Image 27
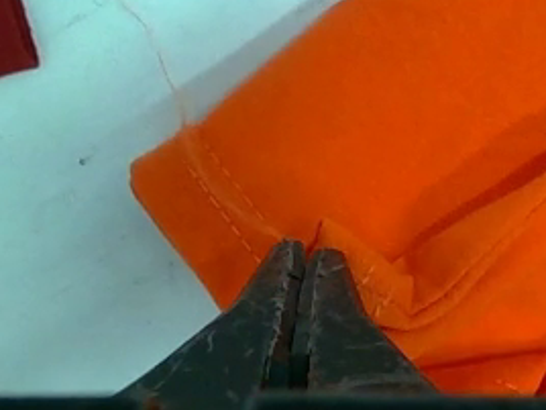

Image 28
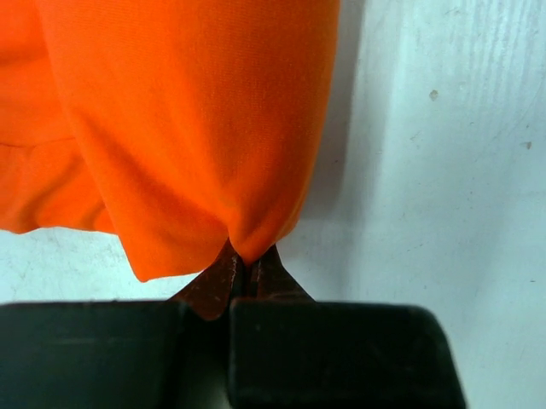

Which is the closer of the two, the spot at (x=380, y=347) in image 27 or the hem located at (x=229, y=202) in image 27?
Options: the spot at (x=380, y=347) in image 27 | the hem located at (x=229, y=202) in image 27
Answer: the spot at (x=380, y=347) in image 27
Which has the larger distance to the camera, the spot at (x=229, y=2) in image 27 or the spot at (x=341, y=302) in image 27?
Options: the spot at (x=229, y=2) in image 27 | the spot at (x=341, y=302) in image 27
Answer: the spot at (x=229, y=2) in image 27
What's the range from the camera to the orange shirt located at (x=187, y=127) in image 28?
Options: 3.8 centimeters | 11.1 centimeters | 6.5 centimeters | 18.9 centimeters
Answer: 11.1 centimeters
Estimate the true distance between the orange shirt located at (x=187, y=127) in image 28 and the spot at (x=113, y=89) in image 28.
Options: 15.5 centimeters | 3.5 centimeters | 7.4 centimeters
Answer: 3.5 centimeters
